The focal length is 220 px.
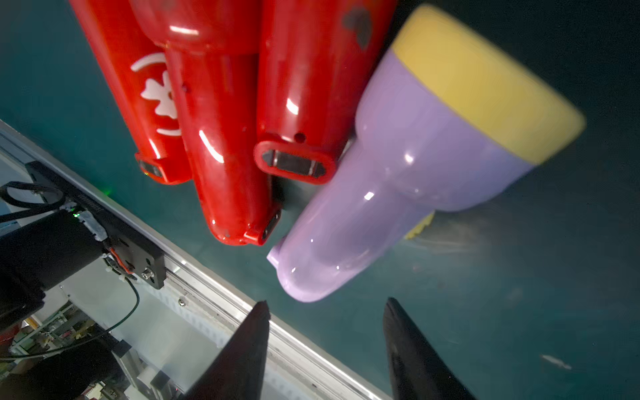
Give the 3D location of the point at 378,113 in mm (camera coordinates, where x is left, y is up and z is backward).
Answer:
(-15, 19, -57)

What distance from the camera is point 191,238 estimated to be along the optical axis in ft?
0.66

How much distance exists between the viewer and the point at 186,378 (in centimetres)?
45.0

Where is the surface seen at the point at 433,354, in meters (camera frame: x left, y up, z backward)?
(-0.034, -0.045, -0.067)

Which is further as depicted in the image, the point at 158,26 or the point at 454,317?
the point at 454,317

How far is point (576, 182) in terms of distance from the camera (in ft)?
0.26

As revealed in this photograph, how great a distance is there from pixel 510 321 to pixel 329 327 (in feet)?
0.39

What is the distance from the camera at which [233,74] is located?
0.07m

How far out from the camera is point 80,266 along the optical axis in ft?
0.79

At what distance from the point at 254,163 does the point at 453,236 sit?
0.316 feet

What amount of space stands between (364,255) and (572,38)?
0.09m

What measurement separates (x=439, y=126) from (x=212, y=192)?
90 millimetres

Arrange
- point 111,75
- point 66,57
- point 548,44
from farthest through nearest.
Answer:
point 66,57 > point 111,75 > point 548,44

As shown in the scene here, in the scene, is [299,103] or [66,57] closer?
[299,103]

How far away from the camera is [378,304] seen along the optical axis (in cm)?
14.6

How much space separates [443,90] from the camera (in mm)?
46

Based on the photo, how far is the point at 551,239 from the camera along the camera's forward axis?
3.58 inches

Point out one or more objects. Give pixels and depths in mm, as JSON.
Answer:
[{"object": "lavender flashlight", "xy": [398, 180], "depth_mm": 62}]
